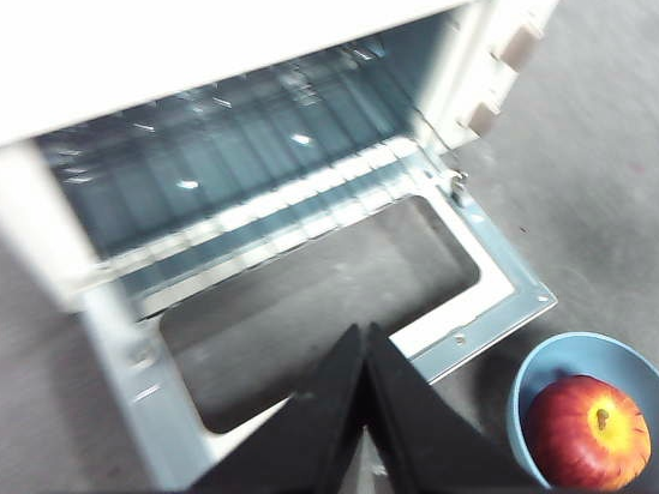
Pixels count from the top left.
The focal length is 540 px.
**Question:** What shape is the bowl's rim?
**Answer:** Round, like a circle

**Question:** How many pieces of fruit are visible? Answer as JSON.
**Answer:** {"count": 1}

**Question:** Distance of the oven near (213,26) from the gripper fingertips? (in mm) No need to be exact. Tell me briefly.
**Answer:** About 196 mm from the oven near (213,26).

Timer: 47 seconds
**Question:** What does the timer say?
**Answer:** The timer says 47 seconds.

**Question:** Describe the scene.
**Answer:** A small white oven stands on a dark grey surface with its windowed door open, showing a rack inside. To the lower right is a blue bowl holding a red and yellow fruit. Dark gripper fingers reach in from the bottom edge.

